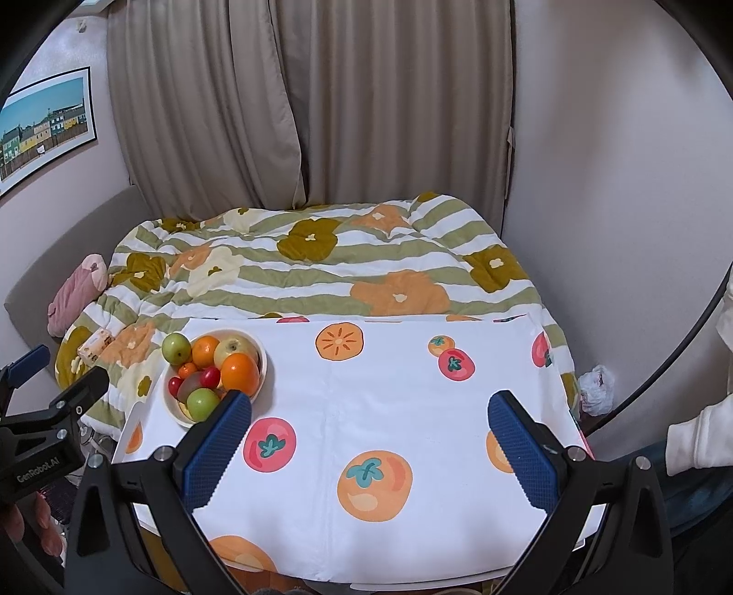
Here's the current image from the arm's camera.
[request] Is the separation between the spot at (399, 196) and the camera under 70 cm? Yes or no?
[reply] No
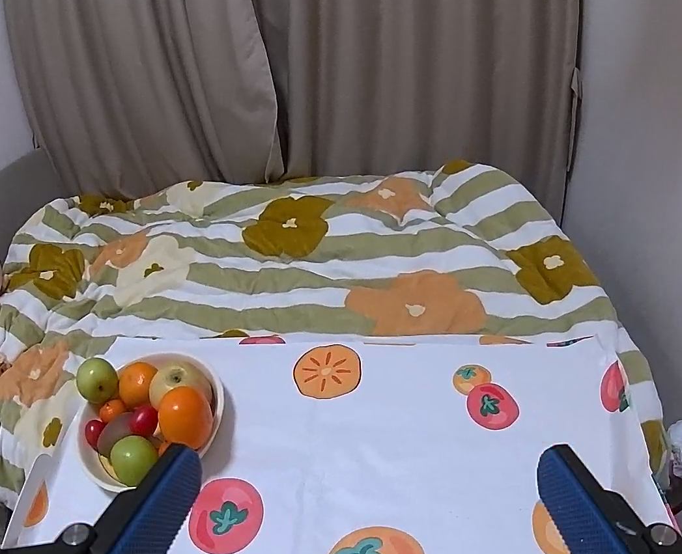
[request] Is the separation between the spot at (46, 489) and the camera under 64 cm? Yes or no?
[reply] Yes
